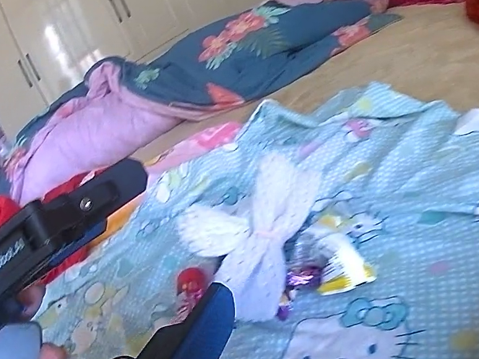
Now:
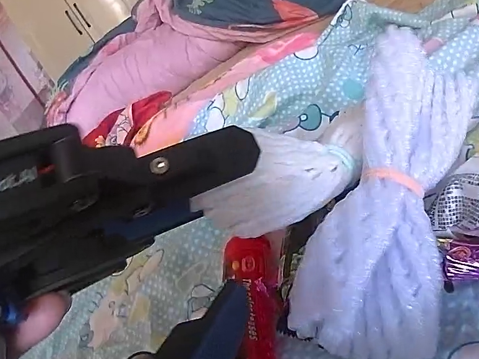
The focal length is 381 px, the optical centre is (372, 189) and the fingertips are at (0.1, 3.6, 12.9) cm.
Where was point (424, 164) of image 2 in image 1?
[281, 227]
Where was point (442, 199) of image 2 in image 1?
[294, 246]
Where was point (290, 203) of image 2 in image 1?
[210, 250]
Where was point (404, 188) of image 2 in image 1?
[268, 239]
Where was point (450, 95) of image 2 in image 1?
[302, 188]
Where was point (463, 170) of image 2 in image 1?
[305, 231]
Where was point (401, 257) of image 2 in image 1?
[263, 276]
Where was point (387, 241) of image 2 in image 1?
[256, 268]
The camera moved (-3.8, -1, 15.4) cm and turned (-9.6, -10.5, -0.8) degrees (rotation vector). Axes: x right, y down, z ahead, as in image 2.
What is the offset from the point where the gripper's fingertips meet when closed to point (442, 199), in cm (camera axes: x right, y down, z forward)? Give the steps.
Same point in image 1: (294, 246)
Lens distortion: small
With the camera's turn undone = (294, 246) rotated by (9.6, 10.5, 0.8) degrees = (365, 180)
Shift in x = 365 - 442 = -77 px
Pixels from centre = 365 - 372 = -7 px
Depth = (focal length × move right - pixels from centre × move ahead) / shift = (381 × (-3.8) - (-7) × 15.4) / (-77) = (-1447.8 - (-107.8)) / (-77) = -1340 / (-77) = 17.4 cm
Right of the camera = (x - centre x) × depth / focal length = (442 - 372) × 17.4 / 381 = 3.2 cm
Down from the camera = (y - centre y) × depth / focal length = (199 - 189) × 17.4 / 381 = 0.5 cm
From the fingertips = (right, down, depth) - fingertips = (3.2, 0.5, 17.4) - (0.1, 3.6, 12.9) = (3.1, -3.1, 4.5) cm
Between the fingers? no
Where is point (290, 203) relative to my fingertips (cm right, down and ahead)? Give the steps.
Same point in image 1: (210, 250)
Lens distortion: too large to triangulate
Depth by eye ≈ 12.9 cm
Right of the camera = (x - centre x) × depth / focal length = (290 - 372) × 12.9 / 381 = -2.8 cm
Down from the camera = (y - centre y) × depth / focal length = (203 - 189) × 12.9 / 381 = 0.5 cm
From the fingertips = (right, down, depth) - fingertips = (-2.8, 0.5, 12.9) - (0.1, 3.6, 12.9) = (-2.9, -3.1, 0.0) cm
Between the fingers? no
